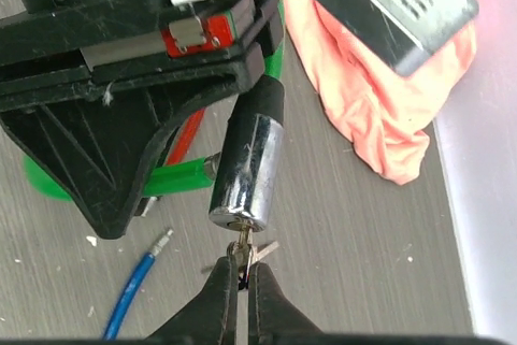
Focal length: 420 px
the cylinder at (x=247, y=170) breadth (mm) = 21
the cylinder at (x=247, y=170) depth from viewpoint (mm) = 148
